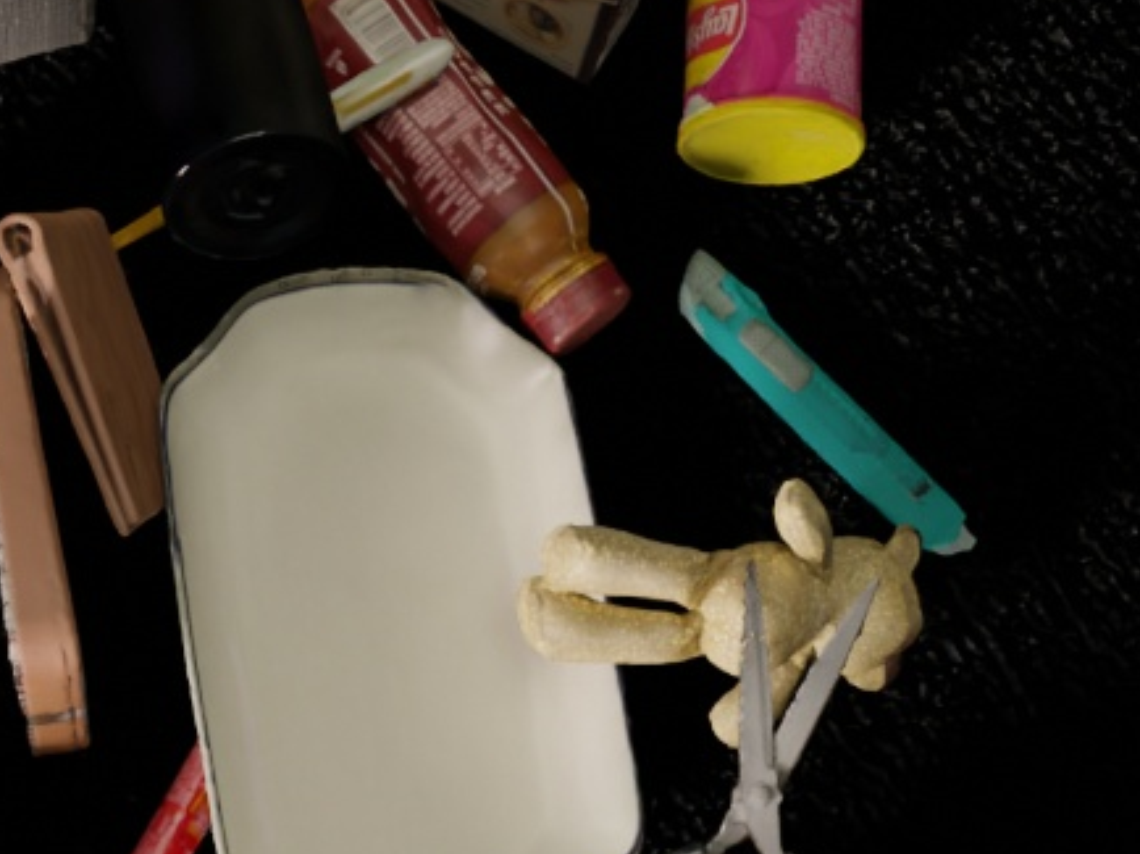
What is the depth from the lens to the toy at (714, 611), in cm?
87.6
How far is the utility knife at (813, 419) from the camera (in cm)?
93.3
